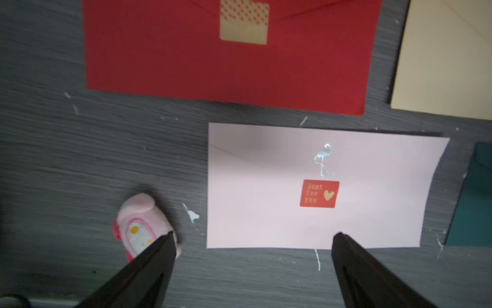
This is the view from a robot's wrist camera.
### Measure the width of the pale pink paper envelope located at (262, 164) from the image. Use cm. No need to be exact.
Around 11cm, I'd say.

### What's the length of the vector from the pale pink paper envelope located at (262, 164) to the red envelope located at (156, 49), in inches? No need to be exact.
approx 5in

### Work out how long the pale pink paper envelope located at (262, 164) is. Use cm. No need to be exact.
I'd guess 22cm.

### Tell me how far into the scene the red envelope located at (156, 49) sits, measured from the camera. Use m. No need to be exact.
The red envelope located at (156, 49) sits about 0.13m away.

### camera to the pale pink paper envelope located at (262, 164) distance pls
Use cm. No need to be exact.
That's 15cm.

